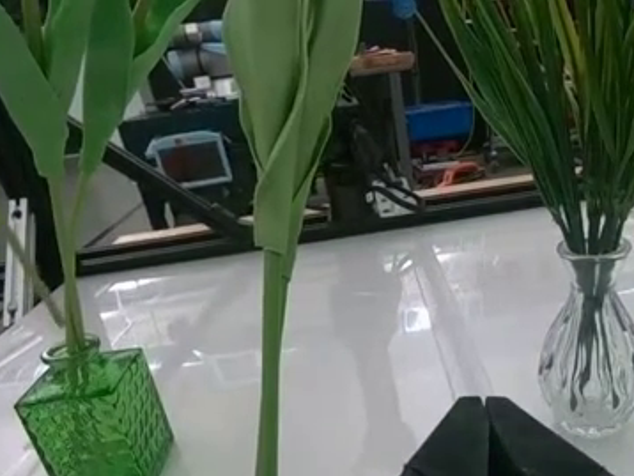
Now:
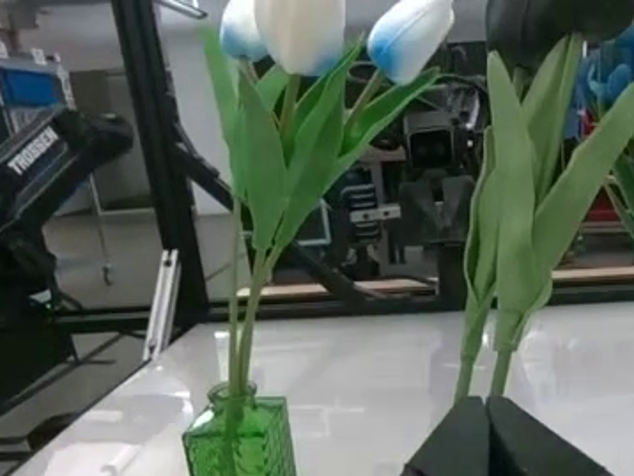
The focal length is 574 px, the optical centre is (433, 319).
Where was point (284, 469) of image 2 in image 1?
[150, 426]
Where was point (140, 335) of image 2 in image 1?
[1, 298]
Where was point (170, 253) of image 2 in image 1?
[19, 203]
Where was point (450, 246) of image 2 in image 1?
[337, 167]
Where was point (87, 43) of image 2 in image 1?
out of view
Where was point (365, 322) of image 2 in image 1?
[255, 258]
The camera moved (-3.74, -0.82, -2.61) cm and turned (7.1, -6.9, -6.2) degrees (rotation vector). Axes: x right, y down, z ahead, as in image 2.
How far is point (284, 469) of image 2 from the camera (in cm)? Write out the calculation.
In image 1: (150, 426)
Lens distortion: small
With the camera's turn undone = (150, 426) rotated by (-7.1, 6.9, 6.2) degrees = (212, 467)
Parallax in x = 212 - 284 = -72 px
Pixels from centre = 212 - 433 = -221 px
Depth = (focal length * move right - pixels from centre * move ahead) / parallax = (574 * (-3.74) - (-221) * (-2.61)) / (-72) = (-2146.76 - 576.81) / (-72) = -2723.57 / (-72) = 37.8 cm
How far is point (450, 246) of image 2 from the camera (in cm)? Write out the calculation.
In image 1: (337, 167)
Lens distortion: small
With the camera's turn undone = (337, 167) rotated by (-7.1, 6.9, 6.2) degrees = (421, 237)
Parallax in x = 421 - 450 = -29 px
Pixels from centre = 421 - 433 = -12 px
Depth = (focal length * move right - pixels from centre * move ahead) / parallax = (574 * (-3.74) - (-12) * (-2.61)) / (-29) = (-2146.76 - 31.32) / (-29) = -2178.08 / (-29) = 75.1 cm
